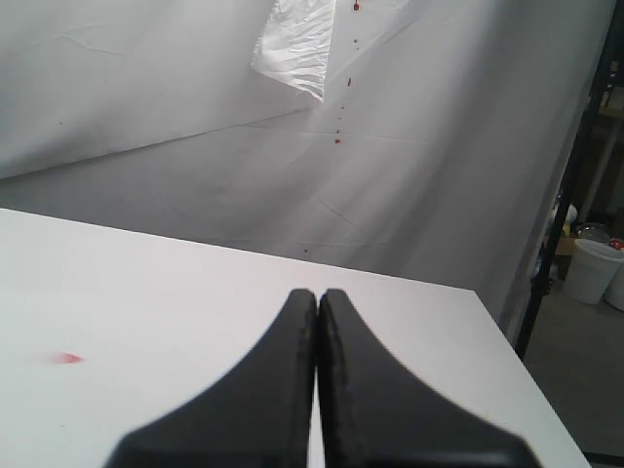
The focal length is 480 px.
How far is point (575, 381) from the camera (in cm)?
148.7
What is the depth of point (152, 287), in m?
0.563
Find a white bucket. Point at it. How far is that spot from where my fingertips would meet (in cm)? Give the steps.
Where the fingertips would meet: pixel (318, 349), depth ≈ 12.0 cm
White bucket: pixel (594, 268), depth ≈ 184.6 cm
Ahead = object depth − fingertip depth = 184.6 − 12.0 = 172.6 cm
Right of the fingertips ≈ 107.2 cm
Down from the fingertips ≈ 17.1 cm
Total distance = √(ahead² + right² + down²) = √(172.6² + 107.2² + 17.1²) = 203.9 cm
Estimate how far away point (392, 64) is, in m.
0.904
